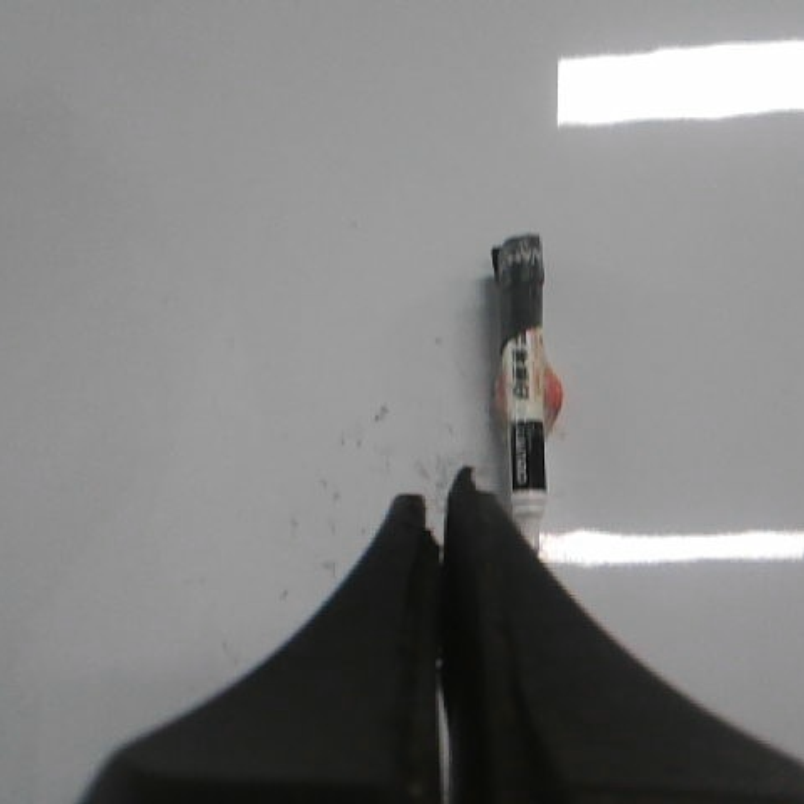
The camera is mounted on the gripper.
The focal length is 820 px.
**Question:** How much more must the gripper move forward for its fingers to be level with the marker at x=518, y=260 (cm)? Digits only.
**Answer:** 24.5

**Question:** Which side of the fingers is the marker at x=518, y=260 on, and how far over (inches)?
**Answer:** 1.3 right

